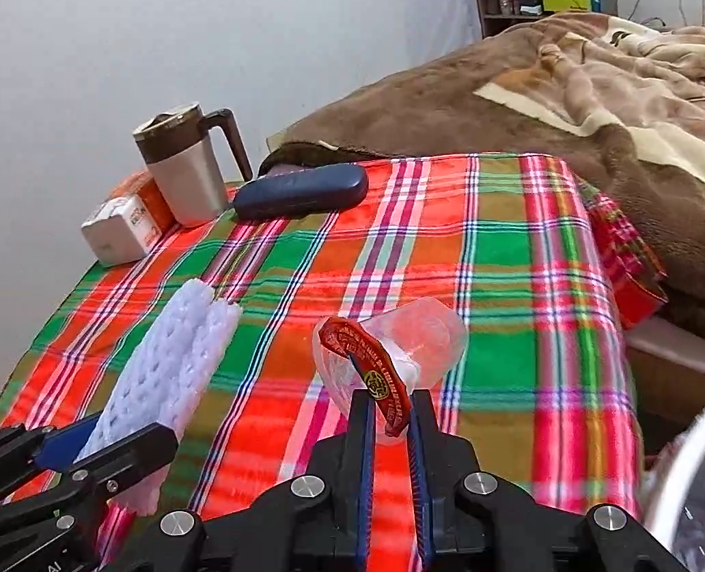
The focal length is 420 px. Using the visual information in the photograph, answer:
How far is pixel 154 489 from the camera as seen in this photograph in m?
0.160

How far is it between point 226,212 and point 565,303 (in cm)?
39.1

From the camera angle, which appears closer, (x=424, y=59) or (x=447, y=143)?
(x=447, y=143)

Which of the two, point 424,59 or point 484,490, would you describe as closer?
point 484,490

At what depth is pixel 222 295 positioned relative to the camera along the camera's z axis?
1.182 feet

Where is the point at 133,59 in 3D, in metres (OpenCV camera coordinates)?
(-0.579, -0.589, 0.870)

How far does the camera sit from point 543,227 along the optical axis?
31.7cm

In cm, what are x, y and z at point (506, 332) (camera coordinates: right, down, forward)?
(9.7, 2.9, 25.1)

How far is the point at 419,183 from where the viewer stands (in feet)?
1.357

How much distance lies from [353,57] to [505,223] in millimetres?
1357

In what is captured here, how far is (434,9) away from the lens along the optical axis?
1640 millimetres

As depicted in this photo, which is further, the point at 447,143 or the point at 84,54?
the point at 84,54

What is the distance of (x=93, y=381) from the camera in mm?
321

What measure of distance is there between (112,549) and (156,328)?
16.6 centimetres

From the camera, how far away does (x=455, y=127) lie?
1.708 ft

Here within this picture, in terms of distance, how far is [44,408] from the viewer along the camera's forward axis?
1.035ft

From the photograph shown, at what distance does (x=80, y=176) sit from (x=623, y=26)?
162.0cm

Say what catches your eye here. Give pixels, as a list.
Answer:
- single clear plastic cup (394, 347)
